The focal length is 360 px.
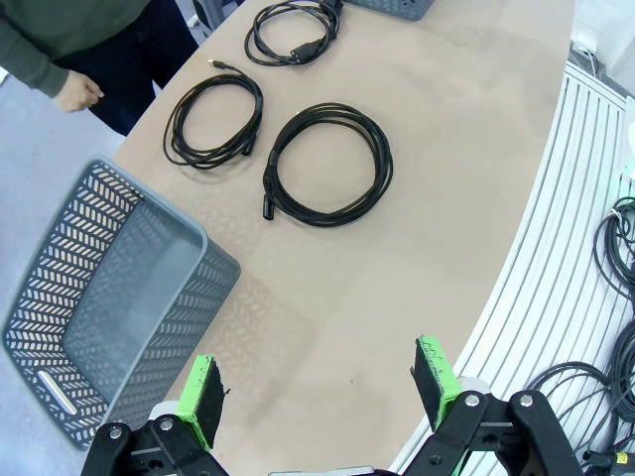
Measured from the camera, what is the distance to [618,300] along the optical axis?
0.515 meters

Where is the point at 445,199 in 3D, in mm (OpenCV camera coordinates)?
(156, -72, 436)

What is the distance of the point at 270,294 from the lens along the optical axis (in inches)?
17.01

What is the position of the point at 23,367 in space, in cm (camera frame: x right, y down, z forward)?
(-39.0, 14.4, 33.0)

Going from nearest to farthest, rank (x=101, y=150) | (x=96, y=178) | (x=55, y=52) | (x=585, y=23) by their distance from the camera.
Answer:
(x=96, y=178) → (x=55, y=52) → (x=585, y=23) → (x=101, y=150)

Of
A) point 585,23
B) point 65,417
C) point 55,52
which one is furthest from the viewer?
point 585,23

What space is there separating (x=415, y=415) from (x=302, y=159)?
1.165 feet

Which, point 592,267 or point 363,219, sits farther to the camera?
point 592,267

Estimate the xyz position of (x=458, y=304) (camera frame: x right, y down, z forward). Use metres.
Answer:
(0.162, 0.058, 0.407)

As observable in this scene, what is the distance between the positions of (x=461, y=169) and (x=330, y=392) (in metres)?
0.329

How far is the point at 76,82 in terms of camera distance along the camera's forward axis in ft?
1.706

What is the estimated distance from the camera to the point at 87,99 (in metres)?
0.561

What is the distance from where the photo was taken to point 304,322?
42.1 centimetres

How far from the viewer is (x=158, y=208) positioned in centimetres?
46.8

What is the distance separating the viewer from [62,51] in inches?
18.64

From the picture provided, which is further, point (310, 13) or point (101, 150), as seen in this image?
point (101, 150)

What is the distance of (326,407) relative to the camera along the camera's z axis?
0.397 m

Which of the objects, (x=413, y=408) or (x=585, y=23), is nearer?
(x=413, y=408)

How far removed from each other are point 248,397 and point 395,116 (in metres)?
0.419

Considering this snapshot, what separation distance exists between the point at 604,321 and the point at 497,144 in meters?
0.399

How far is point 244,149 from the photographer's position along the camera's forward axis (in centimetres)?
46.7

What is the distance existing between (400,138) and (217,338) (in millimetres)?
355

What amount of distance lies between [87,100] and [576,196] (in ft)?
3.221
